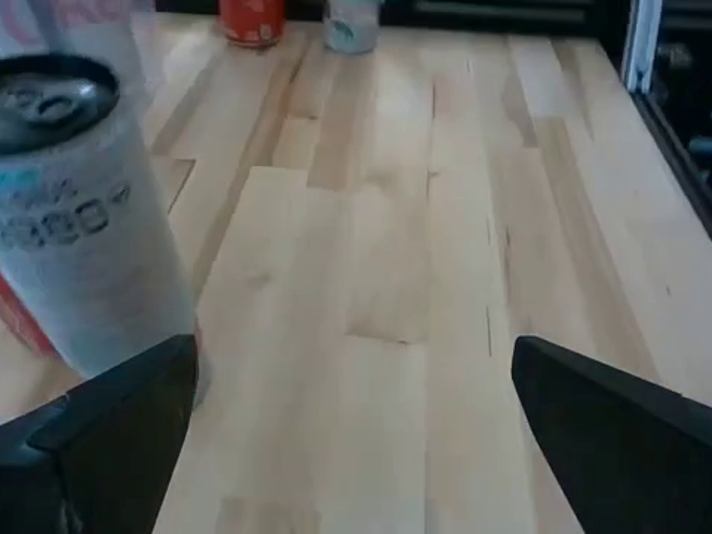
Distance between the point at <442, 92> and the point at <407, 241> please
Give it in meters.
0.203 meters

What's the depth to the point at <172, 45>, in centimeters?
49.6 centimeters

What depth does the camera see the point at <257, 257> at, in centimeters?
30.1 centimeters

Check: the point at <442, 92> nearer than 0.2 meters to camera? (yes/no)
no

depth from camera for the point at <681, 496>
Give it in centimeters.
6.8 centimeters

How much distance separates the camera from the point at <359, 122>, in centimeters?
41.2 centimeters

